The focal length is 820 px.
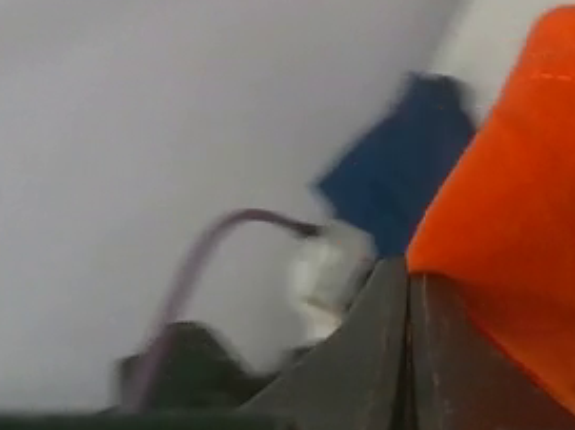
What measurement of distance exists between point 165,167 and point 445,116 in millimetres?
308

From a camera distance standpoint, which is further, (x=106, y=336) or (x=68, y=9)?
(x=106, y=336)

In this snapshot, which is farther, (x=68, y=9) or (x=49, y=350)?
(x=49, y=350)

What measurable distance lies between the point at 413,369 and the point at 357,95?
2.925ft

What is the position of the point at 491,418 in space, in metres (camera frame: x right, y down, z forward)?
(0.019, 0.019, 0.077)

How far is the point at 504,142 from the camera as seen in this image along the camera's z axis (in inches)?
5.55

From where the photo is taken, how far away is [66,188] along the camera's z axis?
87.1 centimetres

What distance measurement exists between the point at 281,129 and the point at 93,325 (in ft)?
0.972

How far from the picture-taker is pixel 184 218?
936mm

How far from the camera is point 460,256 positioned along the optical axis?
13.3 cm

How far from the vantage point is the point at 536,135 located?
0.457ft

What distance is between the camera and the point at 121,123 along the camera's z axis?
870mm

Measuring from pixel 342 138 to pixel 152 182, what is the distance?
0.745 feet

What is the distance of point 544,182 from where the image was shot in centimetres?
13.5

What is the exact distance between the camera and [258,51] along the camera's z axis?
0.903m

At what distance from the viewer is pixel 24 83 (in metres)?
0.817

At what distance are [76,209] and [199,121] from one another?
15.4cm

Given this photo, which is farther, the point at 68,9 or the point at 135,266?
the point at 135,266

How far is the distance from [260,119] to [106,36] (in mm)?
189

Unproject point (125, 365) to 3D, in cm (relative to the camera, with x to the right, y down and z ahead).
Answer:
(-8.9, 8.4, 48.0)

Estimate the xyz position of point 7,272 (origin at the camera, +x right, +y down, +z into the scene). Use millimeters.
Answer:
(-277, 57, 874)
